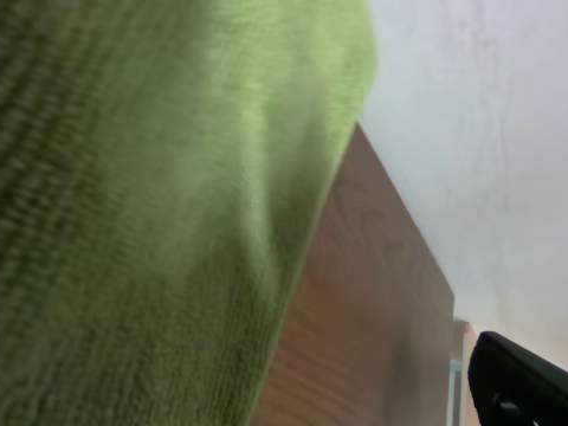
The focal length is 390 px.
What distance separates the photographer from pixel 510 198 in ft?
2.01

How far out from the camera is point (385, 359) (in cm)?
57.6

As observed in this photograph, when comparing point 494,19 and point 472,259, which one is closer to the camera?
point 494,19

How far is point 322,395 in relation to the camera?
0.39m

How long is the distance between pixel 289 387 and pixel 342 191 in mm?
214

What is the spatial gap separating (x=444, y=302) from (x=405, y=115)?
0.68m

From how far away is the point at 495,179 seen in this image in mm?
574

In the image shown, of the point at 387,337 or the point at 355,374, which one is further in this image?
the point at 387,337

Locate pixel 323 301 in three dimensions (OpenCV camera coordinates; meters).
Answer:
(0.041, 0.091, 0.398)

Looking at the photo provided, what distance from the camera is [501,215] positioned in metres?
0.67

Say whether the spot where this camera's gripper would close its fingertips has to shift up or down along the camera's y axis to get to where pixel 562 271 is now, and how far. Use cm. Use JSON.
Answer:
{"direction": "down", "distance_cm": 9.6}

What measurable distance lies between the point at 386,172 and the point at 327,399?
1.089 ft

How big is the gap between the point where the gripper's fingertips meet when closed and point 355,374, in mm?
421

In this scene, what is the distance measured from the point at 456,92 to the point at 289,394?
0.37 metres

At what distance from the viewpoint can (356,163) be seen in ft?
1.57

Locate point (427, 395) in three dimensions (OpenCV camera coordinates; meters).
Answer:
(0.316, 0.402, 0.832)

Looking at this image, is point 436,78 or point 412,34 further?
point 436,78

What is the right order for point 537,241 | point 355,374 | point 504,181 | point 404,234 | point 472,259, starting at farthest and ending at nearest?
point 472,259, point 537,241, point 404,234, point 504,181, point 355,374

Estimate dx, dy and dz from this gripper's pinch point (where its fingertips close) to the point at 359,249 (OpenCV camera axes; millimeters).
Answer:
(94, 11, 386)

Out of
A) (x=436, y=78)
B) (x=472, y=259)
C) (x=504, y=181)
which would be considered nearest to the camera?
(x=436, y=78)

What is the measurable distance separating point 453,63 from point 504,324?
1213mm

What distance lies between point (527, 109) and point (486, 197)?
0.21m

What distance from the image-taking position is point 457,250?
838 millimetres

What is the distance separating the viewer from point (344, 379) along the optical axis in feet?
1.45

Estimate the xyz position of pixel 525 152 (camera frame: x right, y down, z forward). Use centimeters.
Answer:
(32.5, -8.2, 50.6)

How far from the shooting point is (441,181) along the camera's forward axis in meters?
0.60
